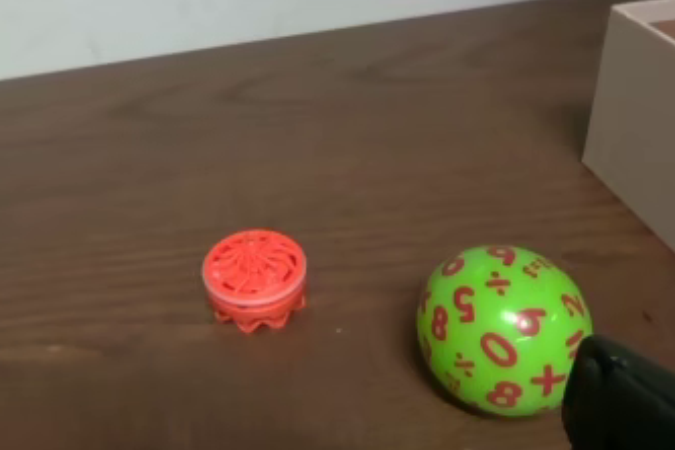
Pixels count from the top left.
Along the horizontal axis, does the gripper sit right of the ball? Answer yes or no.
no

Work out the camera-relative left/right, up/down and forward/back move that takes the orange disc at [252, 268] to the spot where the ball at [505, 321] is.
right: 3.5 inches, down: 0.1 inches, back: 3.4 inches

